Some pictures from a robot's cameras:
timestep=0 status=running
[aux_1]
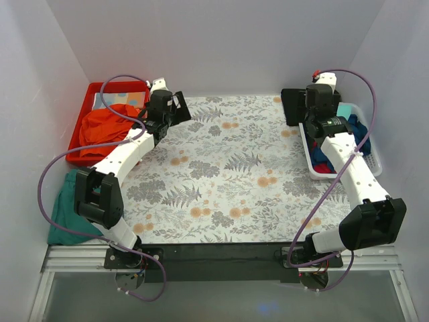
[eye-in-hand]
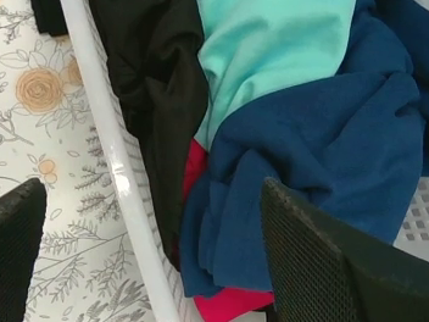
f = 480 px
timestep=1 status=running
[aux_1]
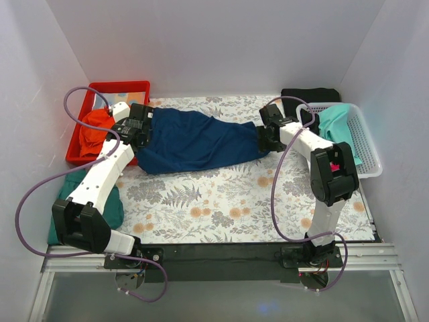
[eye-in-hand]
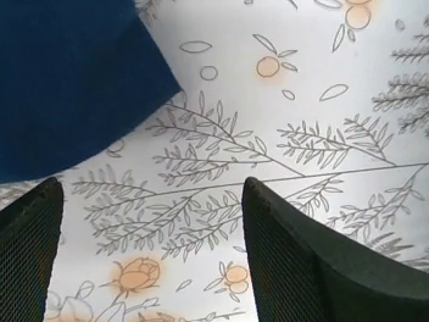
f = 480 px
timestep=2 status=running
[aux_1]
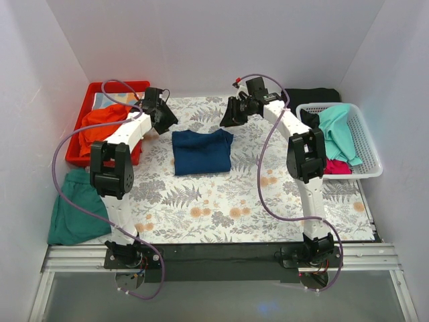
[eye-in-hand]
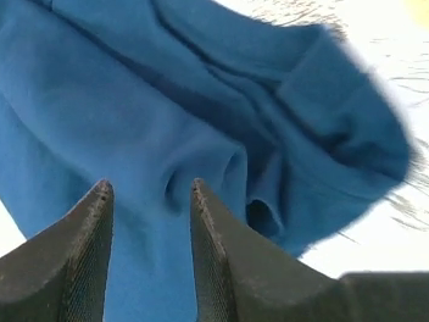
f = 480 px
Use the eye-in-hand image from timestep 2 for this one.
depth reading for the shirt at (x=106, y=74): 9.5 in
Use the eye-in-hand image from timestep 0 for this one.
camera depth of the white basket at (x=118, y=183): 11.4 in
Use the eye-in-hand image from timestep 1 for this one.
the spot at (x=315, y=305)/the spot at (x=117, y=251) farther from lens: the spot at (x=117, y=251)
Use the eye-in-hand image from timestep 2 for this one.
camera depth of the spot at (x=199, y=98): 9.1 in
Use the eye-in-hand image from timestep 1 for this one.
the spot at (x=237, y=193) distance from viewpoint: 8.0 in
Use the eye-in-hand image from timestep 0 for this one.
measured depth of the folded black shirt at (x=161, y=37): 12.5 in
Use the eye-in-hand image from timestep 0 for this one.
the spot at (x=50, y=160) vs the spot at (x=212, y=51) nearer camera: the spot at (x=212, y=51)
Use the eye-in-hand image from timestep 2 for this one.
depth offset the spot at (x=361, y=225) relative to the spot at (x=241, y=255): 5.1 in
